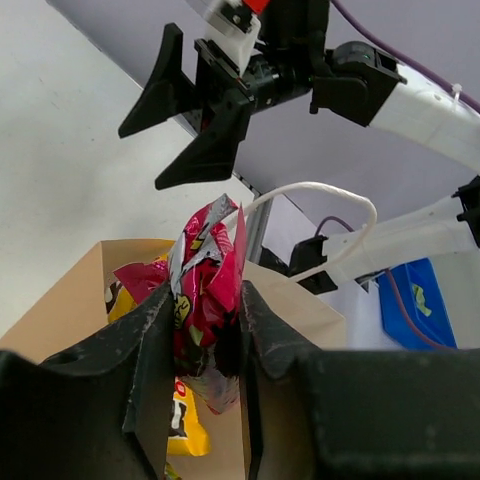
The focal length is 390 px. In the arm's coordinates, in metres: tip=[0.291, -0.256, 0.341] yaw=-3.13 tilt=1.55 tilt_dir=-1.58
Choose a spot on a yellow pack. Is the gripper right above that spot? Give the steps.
Yellow pack: pixel (188, 439)
Spot straight below the gripper: (208, 287)
Offset right in the image ≈ 0.089 m (measured parallel to the ground, though from here the point appears left of the landing spot)
Offset up in the image ≈ -0.022 m
Image right, in the arm's axes = (cos(yaw), sin(yaw)) = (cos(-3.13), sin(-3.13)) = (-1.000, -0.012)
Image up, in the arm's axes = (-sin(yaw), cos(yaw)) = (0.012, -1.000)
Move = offset right × image right + offset up × image up = 0.089 × (-1.000, -0.012) + (-0.022) × (0.012, -1.000) = (-0.089, 0.021) m
Target = tip + move = (0.291, -0.256) + (-0.089, 0.021) = (0.202, -0.235) m
Distance to move = √((-0.089)² + 0.021²) = 0.091 m
Lined up (within 0.02 m)? 0.091 ≥ 0.02, so no
